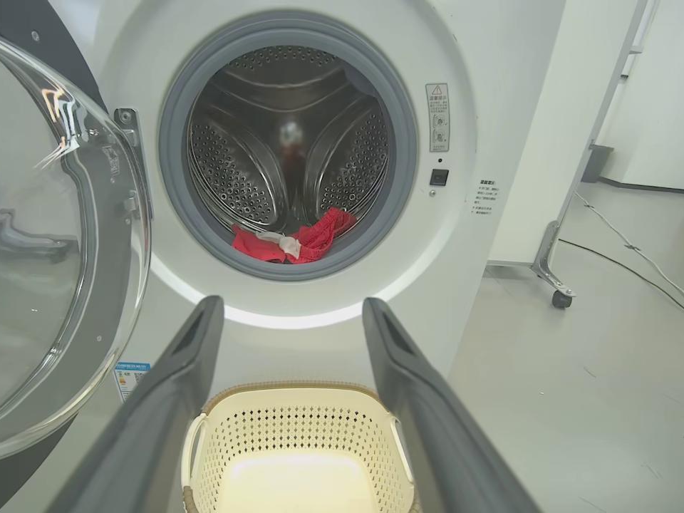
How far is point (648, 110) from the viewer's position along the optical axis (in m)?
2.655

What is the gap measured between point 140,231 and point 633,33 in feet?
4.272

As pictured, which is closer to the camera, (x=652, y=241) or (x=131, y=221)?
(x=131, y=221)

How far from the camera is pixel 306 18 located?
1.275ft

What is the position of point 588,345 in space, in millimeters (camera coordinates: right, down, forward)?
(679, 250, 1020)

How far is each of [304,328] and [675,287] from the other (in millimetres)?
1598

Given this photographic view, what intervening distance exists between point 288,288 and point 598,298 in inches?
47.66

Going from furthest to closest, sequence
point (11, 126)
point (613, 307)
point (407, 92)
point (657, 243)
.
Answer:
point (657, 243)
point (613, 307)
point (407, 92)
point (11, 126)

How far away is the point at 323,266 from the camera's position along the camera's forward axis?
530mm

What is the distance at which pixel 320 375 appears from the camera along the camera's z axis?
617 millimetres

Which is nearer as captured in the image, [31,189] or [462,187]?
[31,189]

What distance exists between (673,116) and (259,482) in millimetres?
3534

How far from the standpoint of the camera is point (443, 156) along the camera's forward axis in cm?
47.6

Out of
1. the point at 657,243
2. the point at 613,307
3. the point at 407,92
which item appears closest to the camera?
the point at 407,92

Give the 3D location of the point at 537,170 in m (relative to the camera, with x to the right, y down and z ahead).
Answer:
(0.612, -0.268, 1.178)

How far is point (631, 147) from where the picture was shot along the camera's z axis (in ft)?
9.143

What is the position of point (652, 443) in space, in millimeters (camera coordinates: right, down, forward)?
(632, 381, 733)

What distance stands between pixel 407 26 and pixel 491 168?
20.0cm

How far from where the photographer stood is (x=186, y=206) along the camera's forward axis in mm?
470

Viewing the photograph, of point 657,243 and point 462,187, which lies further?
point 657,243

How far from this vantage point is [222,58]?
0.389 metres

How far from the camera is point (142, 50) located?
14.95 inches

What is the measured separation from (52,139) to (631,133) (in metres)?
3.544
